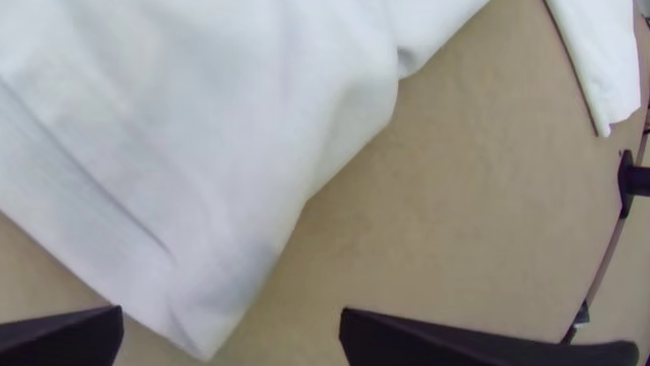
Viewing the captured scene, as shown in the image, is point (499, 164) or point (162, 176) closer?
point (162, 176)

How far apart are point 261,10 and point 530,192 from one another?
0.631ft

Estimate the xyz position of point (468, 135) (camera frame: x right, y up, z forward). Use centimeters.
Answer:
(7.7, 2.6, 20.3)

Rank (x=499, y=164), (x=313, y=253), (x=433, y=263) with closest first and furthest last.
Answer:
1. (x=313, y=253)
2. (x=433, y=263)
3. (x=499, y=164)

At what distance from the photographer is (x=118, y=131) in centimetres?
12.6

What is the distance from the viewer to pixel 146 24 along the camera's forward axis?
129mm

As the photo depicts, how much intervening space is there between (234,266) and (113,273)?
0.147ft

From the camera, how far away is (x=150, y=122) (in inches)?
5.18

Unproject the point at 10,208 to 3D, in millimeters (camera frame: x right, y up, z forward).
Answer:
(-109, -7, 108)

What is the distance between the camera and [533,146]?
0.766 feet

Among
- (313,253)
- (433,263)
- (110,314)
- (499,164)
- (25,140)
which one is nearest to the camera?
(110,314)

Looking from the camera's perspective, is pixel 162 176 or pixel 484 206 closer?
pixel 162 176

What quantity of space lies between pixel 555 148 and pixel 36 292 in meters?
0.31

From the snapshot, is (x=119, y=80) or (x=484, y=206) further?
(x=484, y=206)

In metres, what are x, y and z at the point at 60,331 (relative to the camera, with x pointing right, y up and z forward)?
(-0.051, -0.030, 0.062)

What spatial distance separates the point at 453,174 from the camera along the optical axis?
198 mm

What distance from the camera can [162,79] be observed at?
133 millimetres

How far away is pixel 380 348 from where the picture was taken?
9.2 cm

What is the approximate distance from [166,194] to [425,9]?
0.15m

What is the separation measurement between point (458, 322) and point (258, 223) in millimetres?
139

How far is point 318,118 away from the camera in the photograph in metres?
0.14

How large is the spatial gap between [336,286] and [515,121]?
150 mm

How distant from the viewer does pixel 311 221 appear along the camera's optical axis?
0.16 m
